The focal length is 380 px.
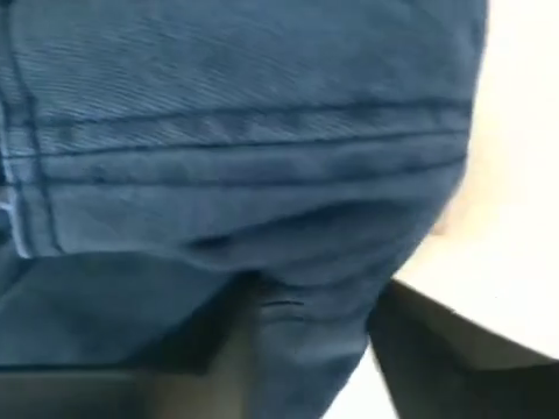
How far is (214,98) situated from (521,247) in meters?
0.086

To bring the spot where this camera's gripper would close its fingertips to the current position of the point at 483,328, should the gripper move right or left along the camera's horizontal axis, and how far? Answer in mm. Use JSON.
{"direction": "right", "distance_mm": 29}

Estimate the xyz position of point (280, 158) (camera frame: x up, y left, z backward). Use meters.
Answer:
(0.011, 0.000, -0.084)

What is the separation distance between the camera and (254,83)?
8.1 centimetres

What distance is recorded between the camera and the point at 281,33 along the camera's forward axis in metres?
0.079

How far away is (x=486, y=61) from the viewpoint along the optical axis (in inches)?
3.25

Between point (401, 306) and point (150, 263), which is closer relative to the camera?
point (401, 306)

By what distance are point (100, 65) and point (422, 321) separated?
3.34 inches

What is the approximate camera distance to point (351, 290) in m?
0.098

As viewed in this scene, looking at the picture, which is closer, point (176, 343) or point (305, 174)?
point (176, 343)

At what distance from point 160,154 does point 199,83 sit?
0.72 inches

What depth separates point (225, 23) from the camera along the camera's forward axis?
0.078 metres

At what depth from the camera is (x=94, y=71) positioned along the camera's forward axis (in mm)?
82

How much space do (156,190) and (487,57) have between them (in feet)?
0.260

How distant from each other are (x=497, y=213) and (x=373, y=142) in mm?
40

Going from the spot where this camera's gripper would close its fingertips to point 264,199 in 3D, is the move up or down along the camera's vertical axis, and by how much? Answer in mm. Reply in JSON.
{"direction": "up", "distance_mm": 22}

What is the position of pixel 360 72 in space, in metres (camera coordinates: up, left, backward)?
(0.029, -0.017, -0.081)

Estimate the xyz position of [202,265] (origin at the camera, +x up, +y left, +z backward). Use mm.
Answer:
(-14, 20, -96)

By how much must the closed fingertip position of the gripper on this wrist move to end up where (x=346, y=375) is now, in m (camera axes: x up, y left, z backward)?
(-0.029, -0.013, -0.002)

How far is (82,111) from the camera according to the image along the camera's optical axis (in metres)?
0.083

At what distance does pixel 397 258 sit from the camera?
96 millimetres

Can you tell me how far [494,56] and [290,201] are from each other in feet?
0.175

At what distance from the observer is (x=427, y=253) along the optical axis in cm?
10.1

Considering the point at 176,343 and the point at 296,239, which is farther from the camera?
the point at 296,239

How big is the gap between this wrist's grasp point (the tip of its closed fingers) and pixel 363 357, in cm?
2.9
